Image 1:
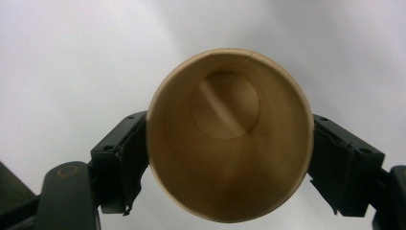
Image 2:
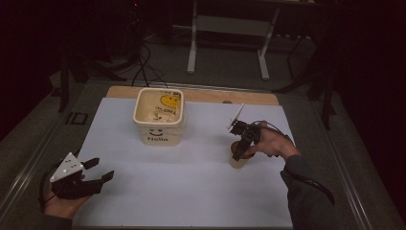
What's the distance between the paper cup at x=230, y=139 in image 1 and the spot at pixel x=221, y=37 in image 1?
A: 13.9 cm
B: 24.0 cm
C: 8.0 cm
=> C
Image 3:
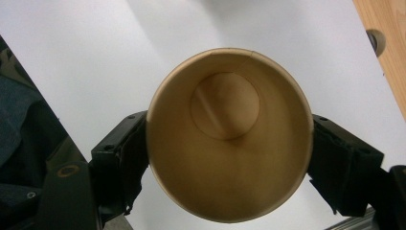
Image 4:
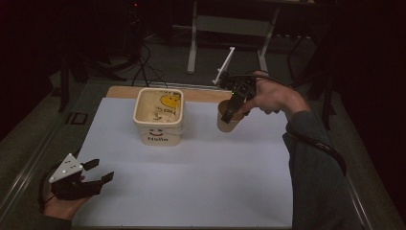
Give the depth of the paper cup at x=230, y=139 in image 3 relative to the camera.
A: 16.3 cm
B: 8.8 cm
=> A
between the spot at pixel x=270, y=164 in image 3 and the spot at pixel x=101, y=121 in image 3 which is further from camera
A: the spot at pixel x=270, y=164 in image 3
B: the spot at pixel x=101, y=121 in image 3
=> B
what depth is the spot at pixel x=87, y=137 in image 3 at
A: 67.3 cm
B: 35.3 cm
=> B
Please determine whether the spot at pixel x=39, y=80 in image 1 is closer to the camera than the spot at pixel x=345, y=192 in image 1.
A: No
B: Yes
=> A
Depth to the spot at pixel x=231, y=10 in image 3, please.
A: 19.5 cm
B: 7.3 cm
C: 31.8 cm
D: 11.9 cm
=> C
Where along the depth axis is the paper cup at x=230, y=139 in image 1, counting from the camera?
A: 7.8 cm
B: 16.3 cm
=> B
